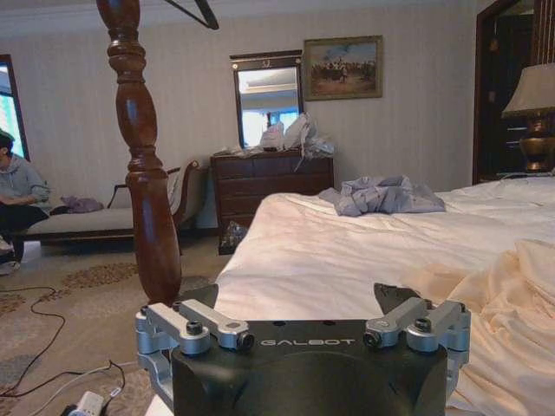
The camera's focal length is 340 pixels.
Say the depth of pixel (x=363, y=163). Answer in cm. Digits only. 371.1
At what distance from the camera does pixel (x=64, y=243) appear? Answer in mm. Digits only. 3840
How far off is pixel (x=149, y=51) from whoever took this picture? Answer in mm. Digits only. 3548
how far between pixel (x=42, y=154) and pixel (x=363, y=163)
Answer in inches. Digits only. 139.6
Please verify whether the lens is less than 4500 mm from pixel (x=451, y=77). yep
